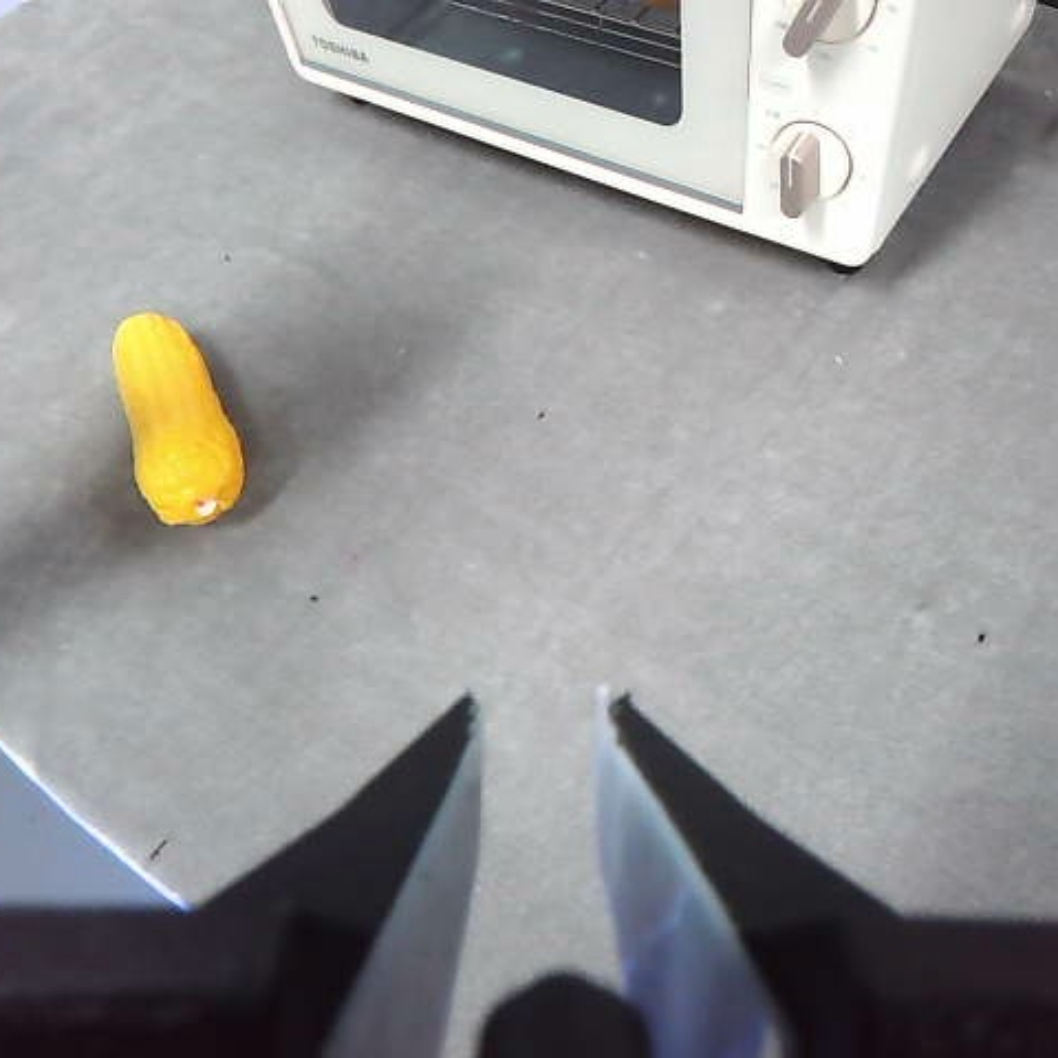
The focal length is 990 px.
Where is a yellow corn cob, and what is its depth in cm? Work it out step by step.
Location: (179, 417)
Edge pixels: (128, 427), (225, 408)
Span in pixels = √((225 - 128)² + (427 - 408)²) = 99 px
True span ≈ 4.3 cm
Distance = focal length × true span / span in pixels = 990 × 4.3 / 99 = 43.0 cm
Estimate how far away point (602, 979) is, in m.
0.09
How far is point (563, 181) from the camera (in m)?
0.56
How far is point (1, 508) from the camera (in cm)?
47.6
